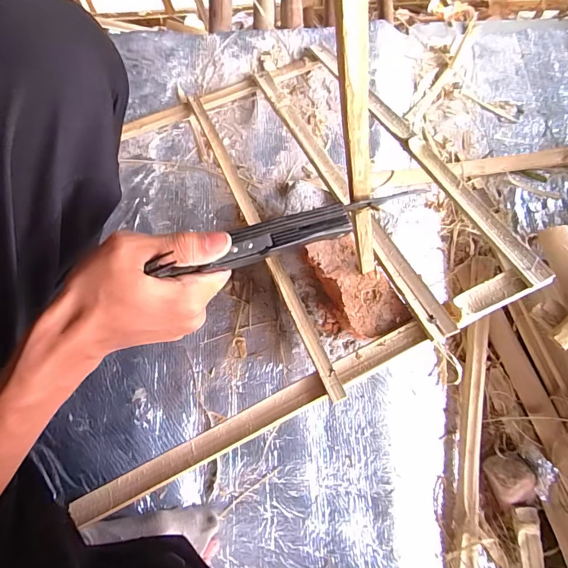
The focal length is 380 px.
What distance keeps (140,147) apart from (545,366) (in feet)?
2.181

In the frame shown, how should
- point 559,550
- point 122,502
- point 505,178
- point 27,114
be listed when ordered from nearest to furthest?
point 27,114 → point 122,502 → point 559,550 → point 505,178

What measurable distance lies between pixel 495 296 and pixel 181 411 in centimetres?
39.6

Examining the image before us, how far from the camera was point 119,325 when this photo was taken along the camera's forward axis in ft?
0.834

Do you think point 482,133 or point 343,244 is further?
point 482,133

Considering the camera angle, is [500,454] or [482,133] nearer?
[500,454]

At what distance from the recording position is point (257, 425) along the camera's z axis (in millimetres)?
362

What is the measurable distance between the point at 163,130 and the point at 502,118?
56.3 cm

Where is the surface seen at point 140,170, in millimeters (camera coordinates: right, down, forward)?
(-222, -175, 585)

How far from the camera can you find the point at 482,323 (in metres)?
0.522

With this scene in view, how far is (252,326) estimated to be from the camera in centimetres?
53.0

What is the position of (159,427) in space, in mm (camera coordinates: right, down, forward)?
(-161, 185, 489)

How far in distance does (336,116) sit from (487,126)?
0.256m

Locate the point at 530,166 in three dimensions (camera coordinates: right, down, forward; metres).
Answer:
(0.390, -0.185, 0.599)

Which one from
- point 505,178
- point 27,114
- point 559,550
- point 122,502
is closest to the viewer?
point 27,114

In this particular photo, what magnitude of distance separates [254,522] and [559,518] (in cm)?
37.2

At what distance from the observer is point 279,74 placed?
0.623m

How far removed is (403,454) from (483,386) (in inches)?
5.57

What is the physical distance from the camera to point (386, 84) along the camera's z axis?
632 mm

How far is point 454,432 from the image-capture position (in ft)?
1.650

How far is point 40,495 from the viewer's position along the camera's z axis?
285 mm

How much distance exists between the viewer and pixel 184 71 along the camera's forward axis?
64.3 centimetres
